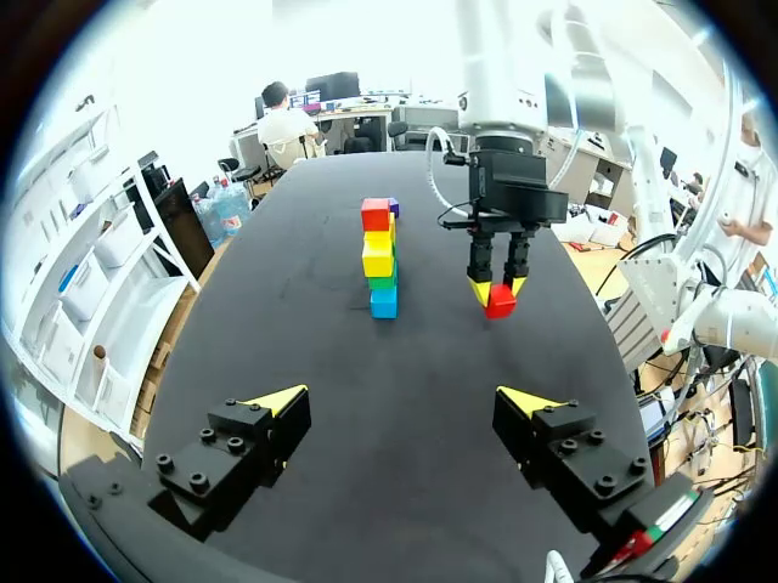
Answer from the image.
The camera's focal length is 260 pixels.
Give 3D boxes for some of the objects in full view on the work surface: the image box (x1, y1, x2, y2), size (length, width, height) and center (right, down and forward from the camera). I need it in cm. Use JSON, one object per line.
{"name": "blue cube", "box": [370, 285, 398, 319], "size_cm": [3.1, 2.1, 3.6], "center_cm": [-0.5, 1.7, 31.9]}

